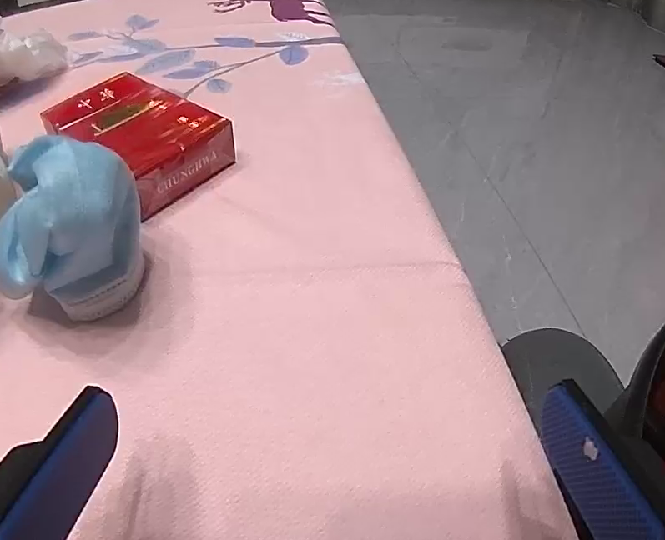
Question: Where in the image do you see the red carton, and how far from the camera (in centimeters)?
Answer: (139, 136), 20.5 cm

Question: Determine whether pixel (300, 313) is positioned at a distance of less than 30 cm from the camera. Reply YES or NO.
Answer: YES

